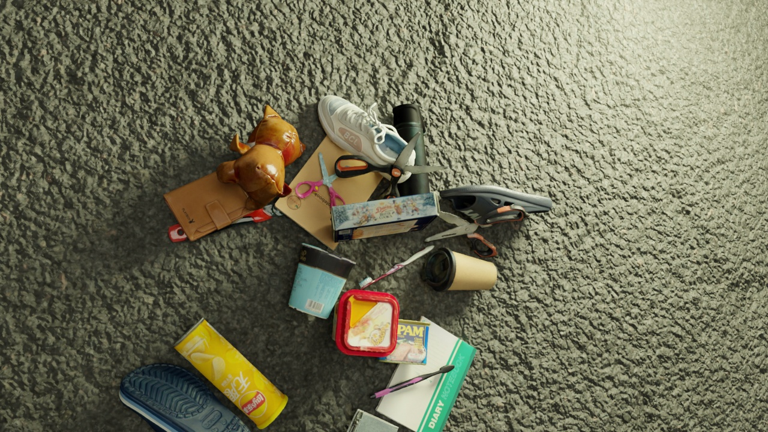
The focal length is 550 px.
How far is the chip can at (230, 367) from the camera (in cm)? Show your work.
Edge pixels: (187, 331), (277, 416)
True size across the view ≈ 21.7 cm
Size in pixels = √((277 − 187)² + (416 − 331)²) = 124 px
Distance = focal length × true size ÷ size in pixels = 550 × 21.7 ÷ 124 = 96.2 cm
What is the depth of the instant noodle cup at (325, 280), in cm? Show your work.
Edge pixels: (328, 252), (304, 313)
True size across the view ≈ 12.3 cm
Size in pixels = √((328 − 304)² + (313 − 252)²) = 66 px
Distance = focal length × true size ÷ size in pixels = 550 × 12.3 ÷ 66 = 102.5 cm
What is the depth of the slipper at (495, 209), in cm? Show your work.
Edge pixels: (441, 198), (549, 198)
True size across the view ≈ 23.3 cm
Size in pixels = 549 − 441 = 108 px
Distance = focal length × true size ÷ size in pixels = 550 × 23.3 ÷ 108 = 118.7 cm
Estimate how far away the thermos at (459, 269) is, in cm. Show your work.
Edge pixels: (424, 264), (493, 286)
True size across the view ≈ 15.3 cm
Size in pixels = √((493 − 424)² + (286 − 264)²) = 72 px
Distance = focal length × true size ÷ size in pixels = 550 × 15.3 ÷ 72 = 116.9 cm
